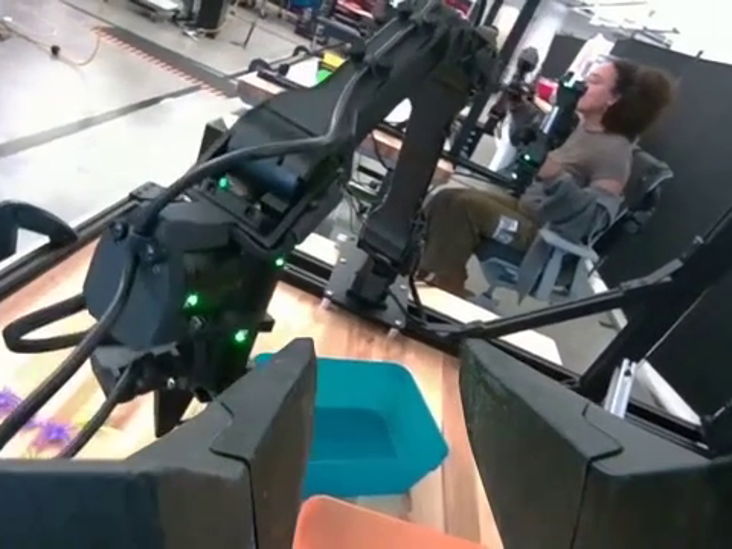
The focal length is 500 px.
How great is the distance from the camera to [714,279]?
63.6 cm

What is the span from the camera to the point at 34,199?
2113mm

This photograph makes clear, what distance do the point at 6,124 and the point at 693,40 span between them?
15.857 feet

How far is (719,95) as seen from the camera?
3.349 meters

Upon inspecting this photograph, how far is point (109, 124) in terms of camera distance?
3.013m

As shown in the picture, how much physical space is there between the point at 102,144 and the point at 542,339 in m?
2.772

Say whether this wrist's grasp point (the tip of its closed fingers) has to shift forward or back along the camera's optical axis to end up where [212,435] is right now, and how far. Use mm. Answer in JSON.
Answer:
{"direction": "back", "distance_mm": 46}

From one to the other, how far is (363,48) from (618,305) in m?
0.507

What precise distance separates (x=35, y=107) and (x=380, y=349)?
3091 mm

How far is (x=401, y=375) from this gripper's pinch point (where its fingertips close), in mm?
454

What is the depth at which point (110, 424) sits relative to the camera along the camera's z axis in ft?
1.421

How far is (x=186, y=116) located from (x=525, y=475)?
3.972m

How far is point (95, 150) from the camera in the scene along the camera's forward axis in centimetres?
267.5

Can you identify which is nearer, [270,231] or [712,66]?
[270,231]

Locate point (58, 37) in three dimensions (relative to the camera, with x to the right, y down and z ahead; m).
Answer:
(-2.513, -1.938, 3.919)

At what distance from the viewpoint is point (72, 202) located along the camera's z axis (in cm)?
220.8

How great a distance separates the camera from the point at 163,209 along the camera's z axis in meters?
0.252

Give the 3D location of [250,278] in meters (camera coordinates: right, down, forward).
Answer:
(-0.072, 0.002, 0.306)

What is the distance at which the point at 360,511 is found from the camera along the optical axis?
0.387m

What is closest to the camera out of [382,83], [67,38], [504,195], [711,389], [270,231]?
[270,231]

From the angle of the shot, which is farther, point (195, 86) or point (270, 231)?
point (195, 86)

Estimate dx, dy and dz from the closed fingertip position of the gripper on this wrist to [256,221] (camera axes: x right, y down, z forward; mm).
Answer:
(-69, -50, 175)

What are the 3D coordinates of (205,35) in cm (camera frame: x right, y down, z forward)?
(-183.3, -271.2, 553.7)

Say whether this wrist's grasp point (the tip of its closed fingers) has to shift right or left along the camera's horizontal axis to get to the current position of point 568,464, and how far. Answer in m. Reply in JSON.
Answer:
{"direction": "right", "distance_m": 0.020}

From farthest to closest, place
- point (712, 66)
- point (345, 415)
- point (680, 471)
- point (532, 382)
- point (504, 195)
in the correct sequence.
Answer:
point (712, 66) > point (504, 195) > point (345, 415) > point (532, 382) > point (680, 471)

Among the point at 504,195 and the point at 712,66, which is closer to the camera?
the point at 504,195

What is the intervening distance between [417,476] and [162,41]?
550.7 cm
